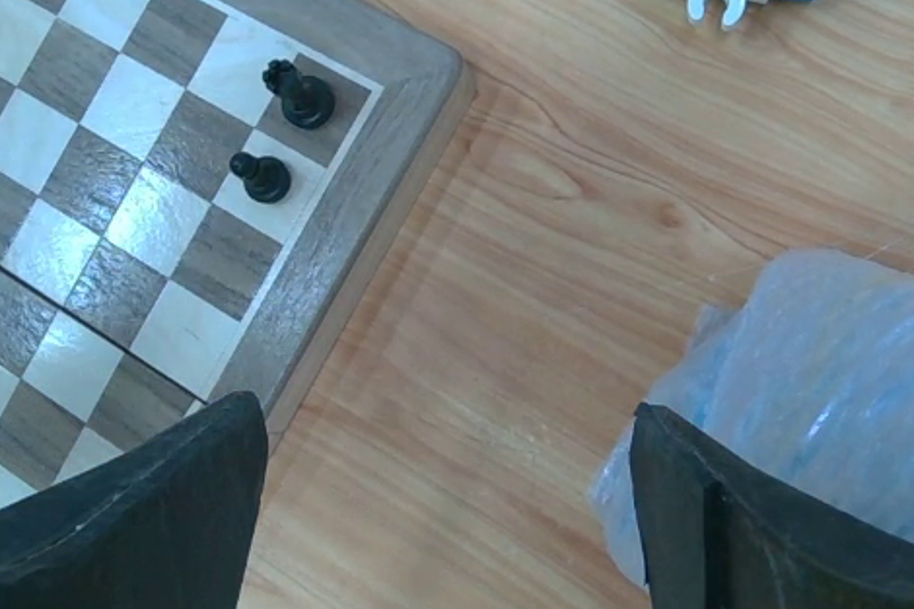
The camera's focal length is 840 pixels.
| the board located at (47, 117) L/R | left |
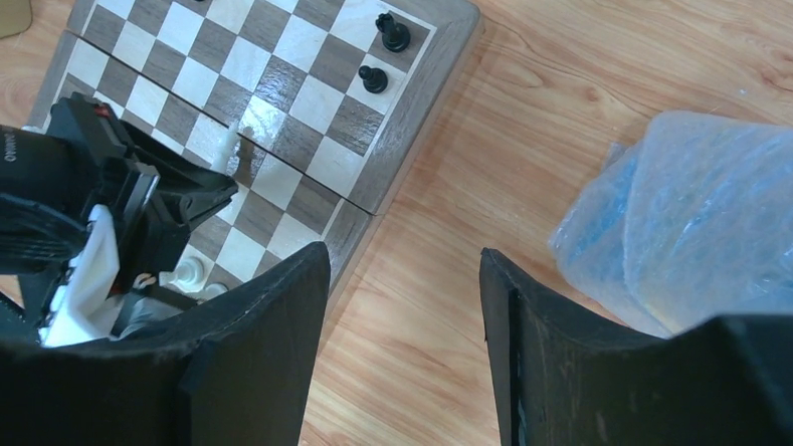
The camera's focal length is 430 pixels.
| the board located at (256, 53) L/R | left |
